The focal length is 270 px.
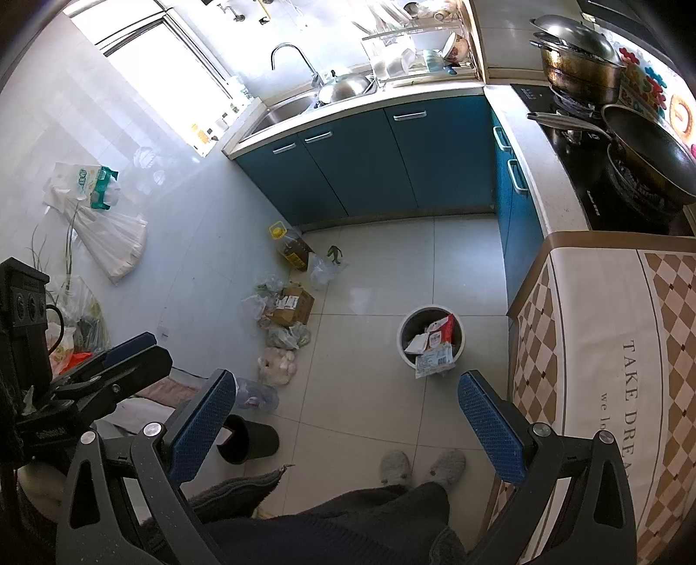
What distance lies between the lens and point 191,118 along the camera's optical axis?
0.961m

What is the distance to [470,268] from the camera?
1.235 metres

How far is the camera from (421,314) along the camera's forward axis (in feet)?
3.290

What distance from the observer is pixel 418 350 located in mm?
934

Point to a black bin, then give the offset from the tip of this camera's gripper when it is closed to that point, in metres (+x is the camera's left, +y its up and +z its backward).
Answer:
[248,439], offset (0.456, -0.657, -0.971)

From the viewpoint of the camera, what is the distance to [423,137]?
3.141 feet

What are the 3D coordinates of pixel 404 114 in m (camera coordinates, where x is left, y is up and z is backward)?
(-0.237, 0.704, -0.870)

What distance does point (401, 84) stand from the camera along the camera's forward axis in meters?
0.832

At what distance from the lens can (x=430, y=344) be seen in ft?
3.008

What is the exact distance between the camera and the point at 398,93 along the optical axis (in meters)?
0.818

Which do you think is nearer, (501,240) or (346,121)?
(346,121)

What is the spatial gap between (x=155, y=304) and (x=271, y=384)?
754 millimetres

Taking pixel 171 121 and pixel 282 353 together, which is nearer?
pixel 171 121

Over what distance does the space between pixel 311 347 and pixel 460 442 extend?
881 mm

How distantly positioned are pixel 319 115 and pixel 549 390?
120.2 cm

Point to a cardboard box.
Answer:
(292, 307)

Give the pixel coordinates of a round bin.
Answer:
(405,324)

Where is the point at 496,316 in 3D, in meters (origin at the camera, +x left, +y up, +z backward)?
(-0.690, -0.100, -1.088)

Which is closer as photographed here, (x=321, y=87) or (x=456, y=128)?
(x=456, y=128)

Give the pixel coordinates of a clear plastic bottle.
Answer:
(257, 398)

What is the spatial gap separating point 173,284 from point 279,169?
766 millimetres
